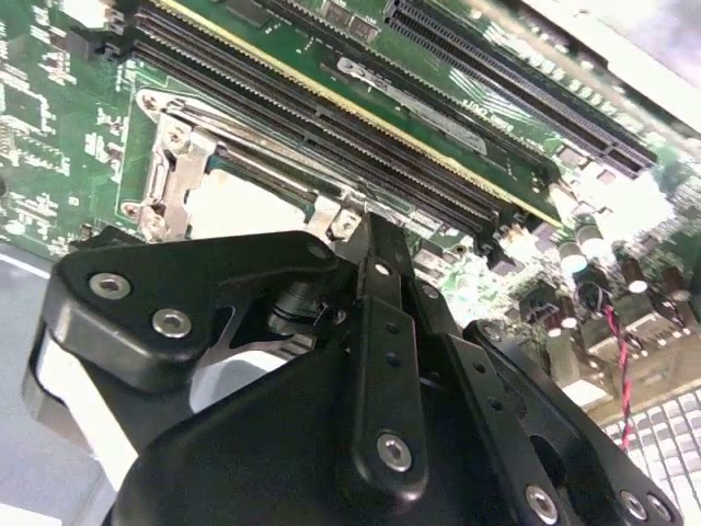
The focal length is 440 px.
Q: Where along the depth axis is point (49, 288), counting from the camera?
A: About 7.1 centimetres.
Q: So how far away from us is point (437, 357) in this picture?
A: About 10.1 centimetres.
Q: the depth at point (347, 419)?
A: About 7.0 centimetres.
